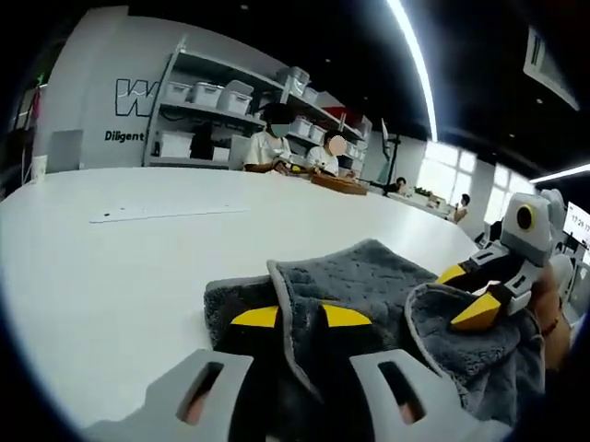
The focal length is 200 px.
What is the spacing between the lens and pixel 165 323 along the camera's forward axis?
9.3cm

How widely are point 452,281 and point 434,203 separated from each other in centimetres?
345.8

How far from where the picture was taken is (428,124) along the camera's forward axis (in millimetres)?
3604

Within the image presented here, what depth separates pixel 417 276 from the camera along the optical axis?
0.197 meters

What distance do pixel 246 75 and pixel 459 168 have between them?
5564 mm

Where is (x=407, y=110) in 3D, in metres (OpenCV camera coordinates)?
(2.437, -2.479, 3.359)

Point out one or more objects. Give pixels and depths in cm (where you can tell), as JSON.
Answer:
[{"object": "smooth white table", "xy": [111, 258]}, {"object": "grey towel", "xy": [369, 285], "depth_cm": 16.6}]

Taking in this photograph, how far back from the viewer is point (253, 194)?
0.512m

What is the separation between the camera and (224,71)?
1620mm

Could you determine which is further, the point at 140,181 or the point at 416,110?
the point at 416,110

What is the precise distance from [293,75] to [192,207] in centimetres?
275.1

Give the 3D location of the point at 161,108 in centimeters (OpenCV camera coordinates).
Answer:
(-146.1, -120.4, 144.3)

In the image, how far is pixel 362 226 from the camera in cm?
46.4

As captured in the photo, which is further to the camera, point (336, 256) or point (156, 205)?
point (156, 205)

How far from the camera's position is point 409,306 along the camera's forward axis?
0.123 metres

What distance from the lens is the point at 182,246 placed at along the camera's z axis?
18.8cm

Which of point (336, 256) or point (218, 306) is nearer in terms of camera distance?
point (218, 306)
